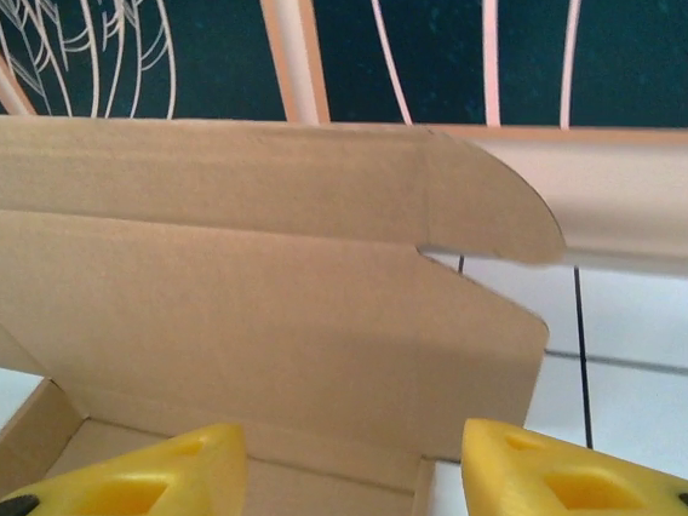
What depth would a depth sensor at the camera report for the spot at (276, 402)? About 26.9 centimeters.
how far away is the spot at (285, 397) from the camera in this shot About 26.2 centimeters.
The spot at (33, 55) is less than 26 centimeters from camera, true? No.
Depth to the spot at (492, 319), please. About 17.0 centimeters.
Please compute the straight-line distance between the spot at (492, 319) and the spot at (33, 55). About 53.3 centimeters.
